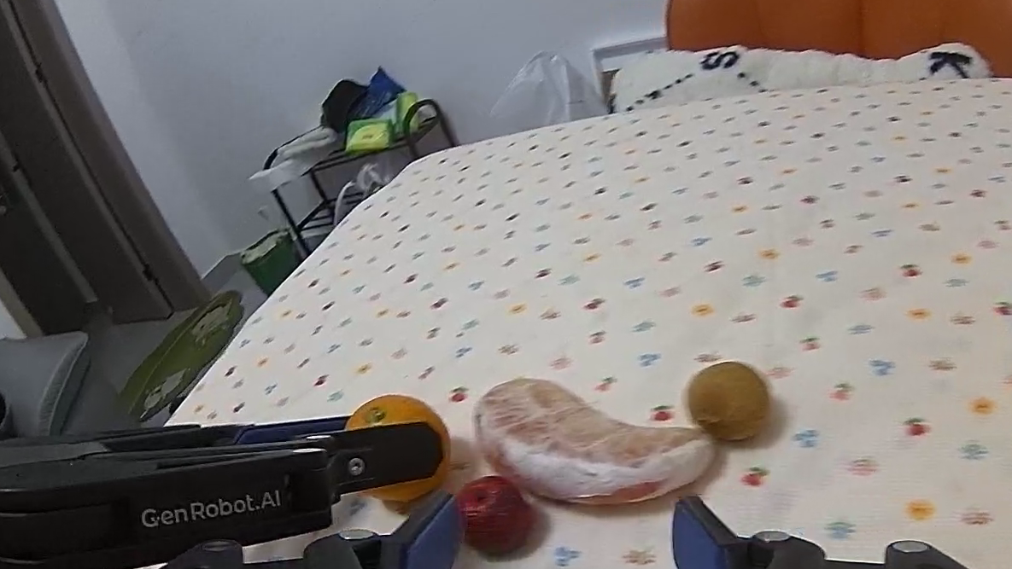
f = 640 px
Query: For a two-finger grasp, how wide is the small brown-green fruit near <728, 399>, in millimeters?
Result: 27 millimeters
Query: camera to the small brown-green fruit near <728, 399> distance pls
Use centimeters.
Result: 19.2 centimeters
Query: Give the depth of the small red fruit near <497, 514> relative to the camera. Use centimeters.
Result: 18.8 centimeters
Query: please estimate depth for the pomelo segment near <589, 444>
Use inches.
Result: 7.7 inches
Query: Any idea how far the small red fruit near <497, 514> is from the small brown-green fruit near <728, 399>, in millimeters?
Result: 79 millimeters
